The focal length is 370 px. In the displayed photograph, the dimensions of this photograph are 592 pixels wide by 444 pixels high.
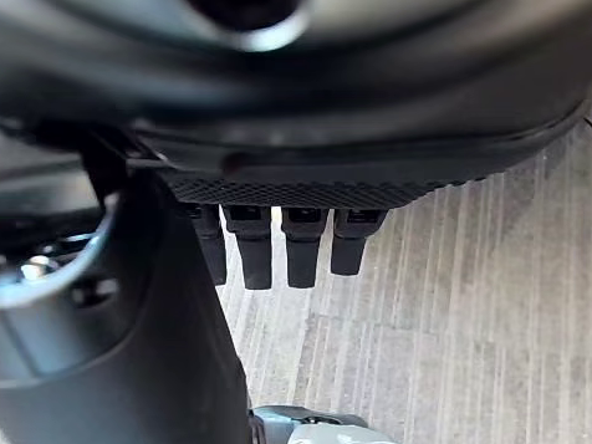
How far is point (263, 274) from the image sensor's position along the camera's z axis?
0.18 m

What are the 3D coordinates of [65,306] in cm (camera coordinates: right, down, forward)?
(-2.7, 1.0, 4.4)

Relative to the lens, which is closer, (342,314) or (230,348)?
(230,348)

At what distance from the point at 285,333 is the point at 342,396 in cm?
13.6

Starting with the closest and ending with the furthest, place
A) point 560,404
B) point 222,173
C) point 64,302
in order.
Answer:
1. point 64,302
2. point 222,173
3. point 560,404

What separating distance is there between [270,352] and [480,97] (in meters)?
0.62

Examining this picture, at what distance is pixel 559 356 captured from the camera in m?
0.57

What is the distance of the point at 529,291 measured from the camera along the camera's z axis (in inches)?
23.70

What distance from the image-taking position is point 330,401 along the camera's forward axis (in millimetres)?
594

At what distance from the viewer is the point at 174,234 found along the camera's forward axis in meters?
0.06

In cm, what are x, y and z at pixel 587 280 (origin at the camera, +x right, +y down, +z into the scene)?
(46.6, 9.4, 59.5)

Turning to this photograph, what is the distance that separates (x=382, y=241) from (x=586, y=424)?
40.4cm

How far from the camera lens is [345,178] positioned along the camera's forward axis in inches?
2.76

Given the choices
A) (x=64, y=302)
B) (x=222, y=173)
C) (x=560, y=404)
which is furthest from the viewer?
(x=560, y=404)

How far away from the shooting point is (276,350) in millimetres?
624

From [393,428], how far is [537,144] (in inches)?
24.44

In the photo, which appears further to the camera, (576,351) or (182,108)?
(576,351)

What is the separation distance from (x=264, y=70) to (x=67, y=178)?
1.15 inches

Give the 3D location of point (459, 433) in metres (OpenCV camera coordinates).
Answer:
(0.254, 0.329, 0.565)

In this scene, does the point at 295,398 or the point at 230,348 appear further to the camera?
the point at 295,398

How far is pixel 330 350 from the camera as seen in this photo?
24.04 inches

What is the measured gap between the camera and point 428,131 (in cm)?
5.7

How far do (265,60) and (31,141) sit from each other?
31 millimetres
